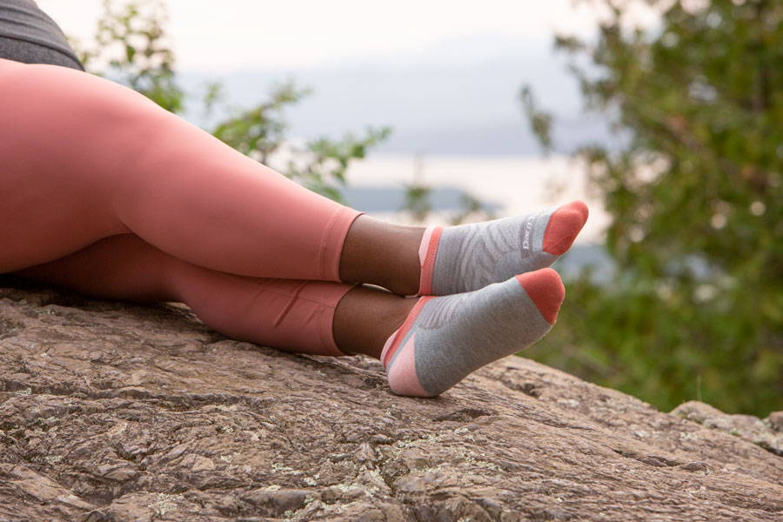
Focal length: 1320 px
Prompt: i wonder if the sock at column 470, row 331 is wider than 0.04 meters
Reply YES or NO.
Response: YES.

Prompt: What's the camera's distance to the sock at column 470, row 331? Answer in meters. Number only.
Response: 1.42

